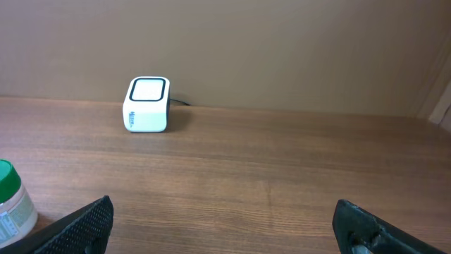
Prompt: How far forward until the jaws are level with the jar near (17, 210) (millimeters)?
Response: Approx. 106 millimeters.

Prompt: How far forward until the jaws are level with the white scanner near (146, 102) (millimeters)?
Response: Approx. 384 millimeters.

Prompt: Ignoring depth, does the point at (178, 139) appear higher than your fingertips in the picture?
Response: Yes.

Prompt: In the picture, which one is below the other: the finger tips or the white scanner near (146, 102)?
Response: In the picture, the finger tips are below the white scanner near (146, 102).

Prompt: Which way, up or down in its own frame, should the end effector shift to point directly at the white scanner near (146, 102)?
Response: Move down.

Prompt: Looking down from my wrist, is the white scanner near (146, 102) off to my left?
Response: Yes

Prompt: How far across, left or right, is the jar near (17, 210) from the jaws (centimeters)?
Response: Just about 21.5 centimeters to the left.

